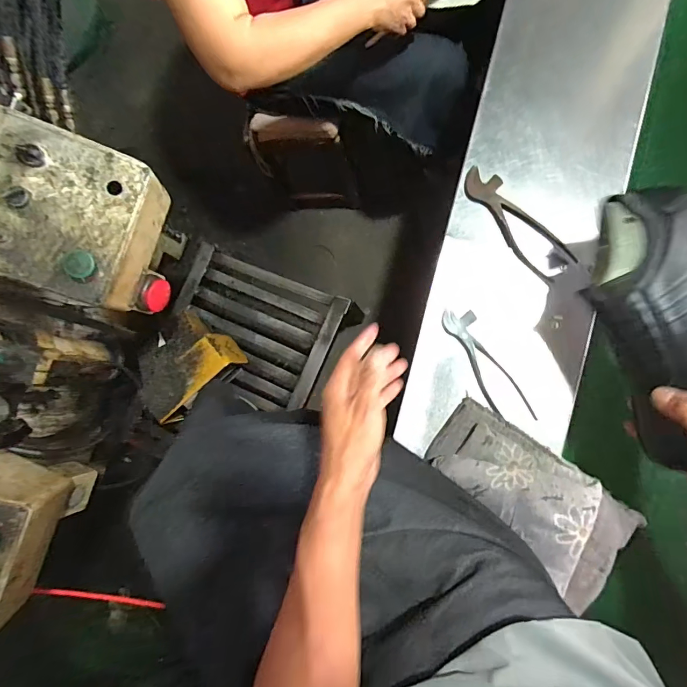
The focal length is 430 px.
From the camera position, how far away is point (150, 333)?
1.082 m

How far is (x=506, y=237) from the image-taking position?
60.7 centimetres

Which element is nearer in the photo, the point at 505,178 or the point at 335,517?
the point at 335,517

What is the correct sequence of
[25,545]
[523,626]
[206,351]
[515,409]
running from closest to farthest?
[523,626]
[515,409]
[25,545]
[206,351]

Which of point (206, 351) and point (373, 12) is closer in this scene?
point (373, 12)

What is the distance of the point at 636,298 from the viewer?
1.404 feet

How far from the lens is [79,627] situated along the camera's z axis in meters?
0.941

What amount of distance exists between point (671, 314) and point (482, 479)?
10.44 inches

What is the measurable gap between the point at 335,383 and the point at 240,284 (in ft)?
2.800

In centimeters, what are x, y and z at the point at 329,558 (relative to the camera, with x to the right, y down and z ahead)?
(-1.2, 18.6, 37.1)

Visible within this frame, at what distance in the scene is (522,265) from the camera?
60.3cm

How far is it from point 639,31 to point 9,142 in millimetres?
936

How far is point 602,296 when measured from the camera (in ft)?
1.471

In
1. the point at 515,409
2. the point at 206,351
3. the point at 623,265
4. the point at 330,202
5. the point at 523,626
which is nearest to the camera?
the point at 523,626

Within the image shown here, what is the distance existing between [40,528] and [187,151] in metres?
1.374

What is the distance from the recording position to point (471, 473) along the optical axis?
0.519 m

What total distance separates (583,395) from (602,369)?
4.2cm

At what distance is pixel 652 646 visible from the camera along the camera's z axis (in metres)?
0.548

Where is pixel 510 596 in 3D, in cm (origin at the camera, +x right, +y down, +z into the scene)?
(15.5, 23.5, 39.6)

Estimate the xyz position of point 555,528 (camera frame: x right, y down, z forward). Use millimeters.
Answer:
(252, 219, 507)

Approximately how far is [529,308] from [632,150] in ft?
0.860

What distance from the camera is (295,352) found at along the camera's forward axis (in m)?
1.157

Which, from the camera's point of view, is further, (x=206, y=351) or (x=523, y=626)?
(x=206, y=351)
